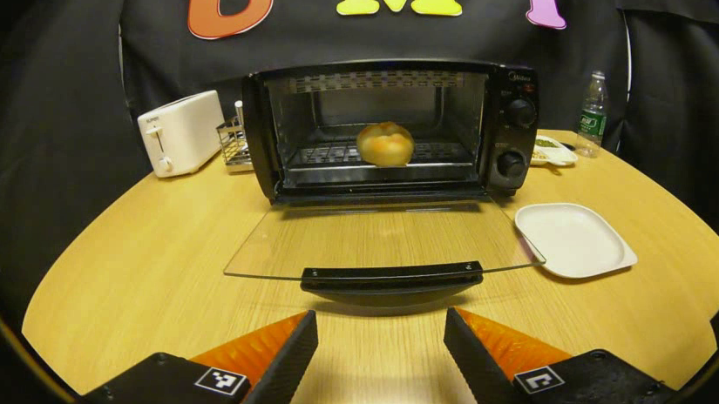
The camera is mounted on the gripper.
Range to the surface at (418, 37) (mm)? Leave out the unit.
552
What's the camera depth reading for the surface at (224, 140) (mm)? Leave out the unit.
454
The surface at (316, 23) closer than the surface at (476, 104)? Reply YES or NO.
NO
